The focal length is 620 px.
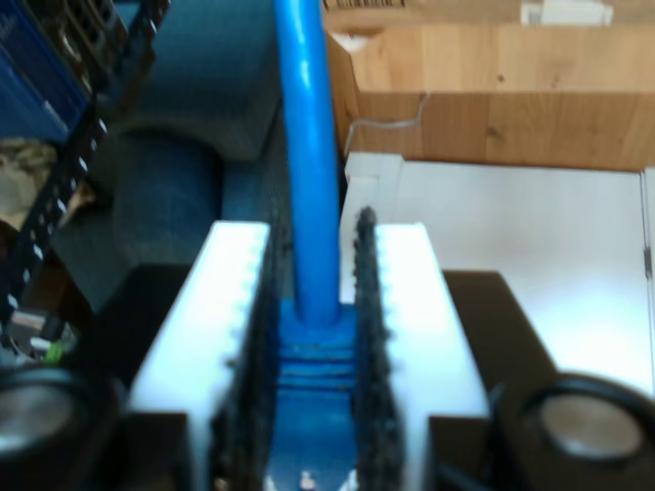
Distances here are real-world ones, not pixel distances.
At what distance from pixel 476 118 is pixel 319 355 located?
6.130 ft

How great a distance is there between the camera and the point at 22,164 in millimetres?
545

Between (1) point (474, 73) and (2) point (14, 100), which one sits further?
(1) point (474, 73)

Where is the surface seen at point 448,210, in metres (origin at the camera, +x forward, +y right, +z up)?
(1.971, 0.359, 0.105)

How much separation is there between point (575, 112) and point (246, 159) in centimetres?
101.6

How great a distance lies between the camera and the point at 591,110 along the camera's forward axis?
1768 mm

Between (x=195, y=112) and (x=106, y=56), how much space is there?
63.2 cm

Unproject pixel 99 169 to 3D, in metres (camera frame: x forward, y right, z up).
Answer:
(1.444, -0.541, 0.171)

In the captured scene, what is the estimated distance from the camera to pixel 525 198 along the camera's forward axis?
1.940 m

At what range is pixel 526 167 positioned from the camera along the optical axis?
6.579 feet

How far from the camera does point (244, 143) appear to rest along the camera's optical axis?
4.048 feet

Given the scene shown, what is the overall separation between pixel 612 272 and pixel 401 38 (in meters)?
1.301

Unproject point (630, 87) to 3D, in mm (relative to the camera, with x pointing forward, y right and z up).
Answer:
(728, 343, 181)

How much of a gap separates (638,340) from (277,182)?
1032 mm

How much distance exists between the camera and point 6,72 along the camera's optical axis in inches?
17.85

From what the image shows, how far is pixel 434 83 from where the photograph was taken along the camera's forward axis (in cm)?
77.6

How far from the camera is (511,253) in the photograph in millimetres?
1851

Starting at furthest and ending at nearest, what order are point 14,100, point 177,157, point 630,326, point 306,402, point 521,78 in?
point 630,326, point 177,157, point 521,78, point 14,100, point 306,402

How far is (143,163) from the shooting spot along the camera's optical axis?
1.170m

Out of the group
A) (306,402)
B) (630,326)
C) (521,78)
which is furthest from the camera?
(630,326)

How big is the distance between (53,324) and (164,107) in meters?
1.793

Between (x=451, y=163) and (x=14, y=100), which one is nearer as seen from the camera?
(x=14, y=100)
